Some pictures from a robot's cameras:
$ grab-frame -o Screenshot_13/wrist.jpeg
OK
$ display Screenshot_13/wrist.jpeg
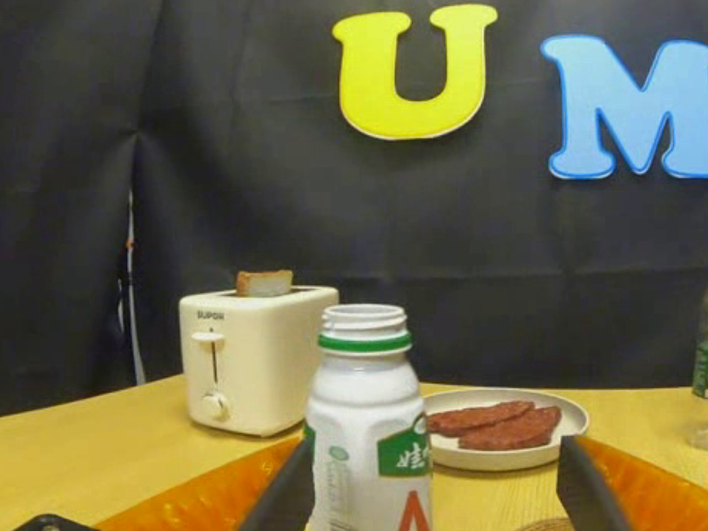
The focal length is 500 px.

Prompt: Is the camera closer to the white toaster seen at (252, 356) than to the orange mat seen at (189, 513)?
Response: nope

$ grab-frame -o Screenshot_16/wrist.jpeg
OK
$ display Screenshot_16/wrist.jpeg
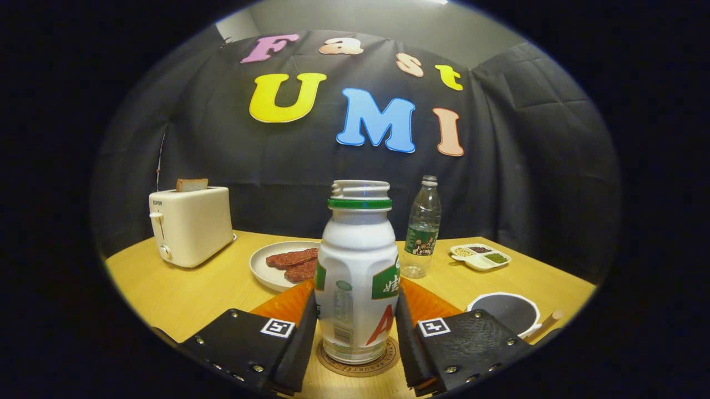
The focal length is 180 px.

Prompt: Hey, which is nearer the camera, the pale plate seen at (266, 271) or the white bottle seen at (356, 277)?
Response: the white bottle

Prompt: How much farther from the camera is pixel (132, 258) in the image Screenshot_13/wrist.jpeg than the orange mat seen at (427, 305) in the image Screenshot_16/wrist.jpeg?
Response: 35.2 inches

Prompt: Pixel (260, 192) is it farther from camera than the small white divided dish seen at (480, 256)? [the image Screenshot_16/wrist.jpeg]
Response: yep

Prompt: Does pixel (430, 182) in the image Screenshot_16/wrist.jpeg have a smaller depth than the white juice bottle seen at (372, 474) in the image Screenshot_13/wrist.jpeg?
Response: nope

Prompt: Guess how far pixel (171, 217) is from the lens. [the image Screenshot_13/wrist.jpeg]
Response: 37.2 inches

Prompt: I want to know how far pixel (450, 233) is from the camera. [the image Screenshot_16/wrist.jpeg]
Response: 30.5 inches

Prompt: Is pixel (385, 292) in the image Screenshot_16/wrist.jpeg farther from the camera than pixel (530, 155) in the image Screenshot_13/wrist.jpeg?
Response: nope

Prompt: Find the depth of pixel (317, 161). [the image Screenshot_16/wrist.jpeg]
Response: 24.1 inches

